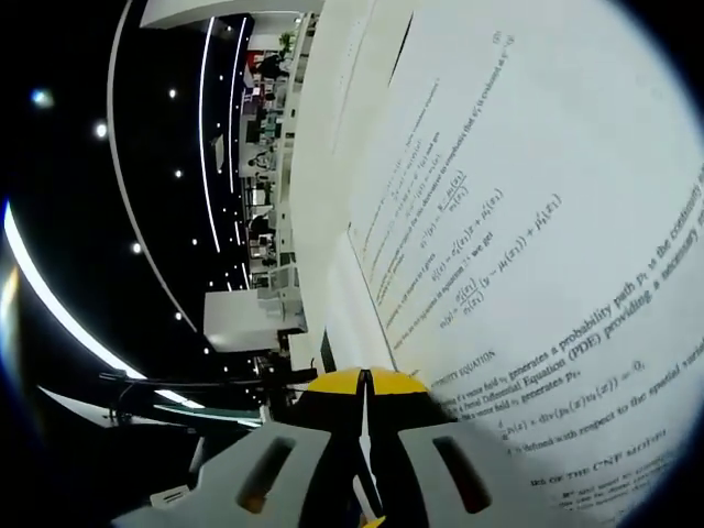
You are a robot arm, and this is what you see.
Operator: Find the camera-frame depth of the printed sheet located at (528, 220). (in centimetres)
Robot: ~5.4 cm
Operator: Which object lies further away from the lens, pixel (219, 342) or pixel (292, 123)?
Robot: pixel (219, 342)
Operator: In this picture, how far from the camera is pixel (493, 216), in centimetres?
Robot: ~6.5 cm
